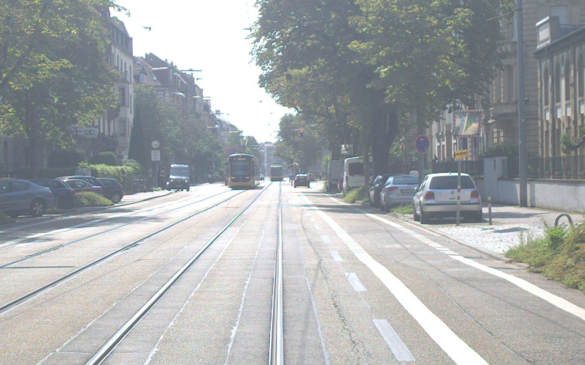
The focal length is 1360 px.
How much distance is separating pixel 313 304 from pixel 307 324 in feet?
5.95

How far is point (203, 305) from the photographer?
15500 millimetres

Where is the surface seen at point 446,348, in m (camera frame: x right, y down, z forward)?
(1.34, 1.44, 11.86)

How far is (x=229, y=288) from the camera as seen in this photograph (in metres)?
17.7

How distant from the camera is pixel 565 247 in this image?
833 inches

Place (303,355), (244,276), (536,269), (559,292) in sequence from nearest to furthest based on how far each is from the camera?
(303,355), (559,292), (244,276), (536,269)

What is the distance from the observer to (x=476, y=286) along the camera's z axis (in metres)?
17.7

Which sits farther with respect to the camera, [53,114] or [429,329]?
[53,114]

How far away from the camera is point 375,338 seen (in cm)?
1248

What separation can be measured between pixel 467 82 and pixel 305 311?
4351cm

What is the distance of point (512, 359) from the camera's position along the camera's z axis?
11.3 m

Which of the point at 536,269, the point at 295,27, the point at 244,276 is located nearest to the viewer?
the point at 244,276

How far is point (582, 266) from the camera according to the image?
18957 mm

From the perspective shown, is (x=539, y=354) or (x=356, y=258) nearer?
(x=539, y=354)

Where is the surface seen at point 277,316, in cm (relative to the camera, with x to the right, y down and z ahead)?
(-16, 140, 1426)

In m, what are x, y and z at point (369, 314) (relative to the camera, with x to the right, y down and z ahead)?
(0.83, 1.41, 14.54)

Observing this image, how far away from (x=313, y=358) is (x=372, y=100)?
2194 inches

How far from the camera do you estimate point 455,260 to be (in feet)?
77.6

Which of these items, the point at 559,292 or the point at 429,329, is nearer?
the point at 429,329

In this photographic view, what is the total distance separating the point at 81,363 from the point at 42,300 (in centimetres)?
521

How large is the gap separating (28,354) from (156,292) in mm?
5686

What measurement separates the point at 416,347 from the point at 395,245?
15955 mm

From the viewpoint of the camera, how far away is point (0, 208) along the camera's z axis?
41.5 metres
